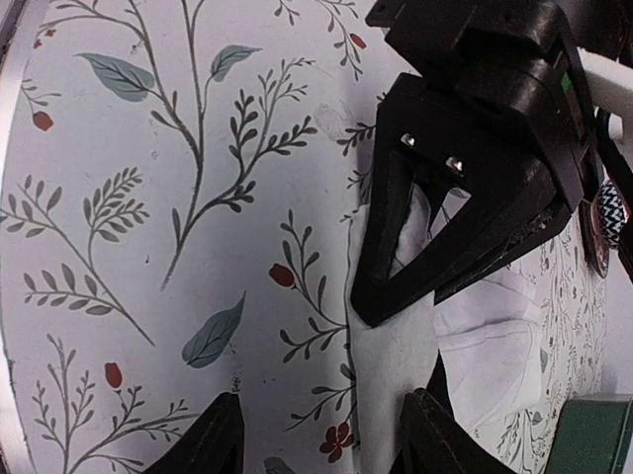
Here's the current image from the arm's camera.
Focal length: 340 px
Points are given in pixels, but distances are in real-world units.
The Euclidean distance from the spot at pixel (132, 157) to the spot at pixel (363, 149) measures 10.1 cm.
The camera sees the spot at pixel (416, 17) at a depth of 7.4 cm.
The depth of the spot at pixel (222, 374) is 10.7 cm.
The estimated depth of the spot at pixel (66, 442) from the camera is 7.4 cm.
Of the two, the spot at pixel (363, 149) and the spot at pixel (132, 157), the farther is the spot at pixel (363, 149).
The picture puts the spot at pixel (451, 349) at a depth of 14.1 cm.
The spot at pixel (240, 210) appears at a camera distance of 11.9 cm.
